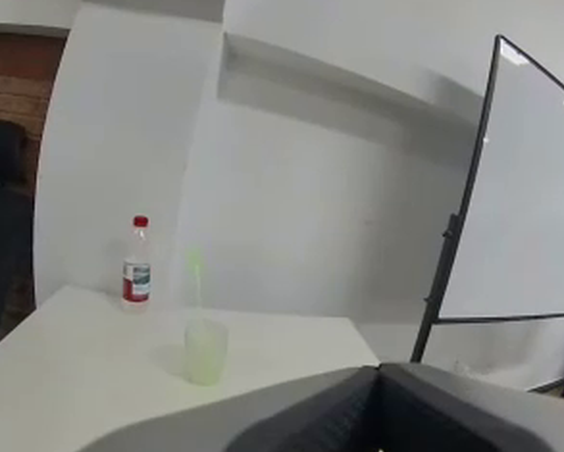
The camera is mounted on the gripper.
Query: Estimate how far from the lens the surface at (455, 431) is. Answer in inches.
Result: 2.2 in.
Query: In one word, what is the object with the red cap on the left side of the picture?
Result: Bottle
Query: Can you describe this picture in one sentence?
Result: A clear bottle with a red cap and a pale green cup with a thin green stick in it are on a white table, with a whiteboard to the right and gripper jaws at the bottom.
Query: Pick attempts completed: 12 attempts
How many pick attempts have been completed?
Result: 12 attempts
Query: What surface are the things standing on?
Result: A white table
Query: is the pale green cup at (205, 349) nearer to camera compared to the thin green stick at (197, 283)
Result: yes
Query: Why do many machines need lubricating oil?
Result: Oil reduces friction and wear between their moving parts.
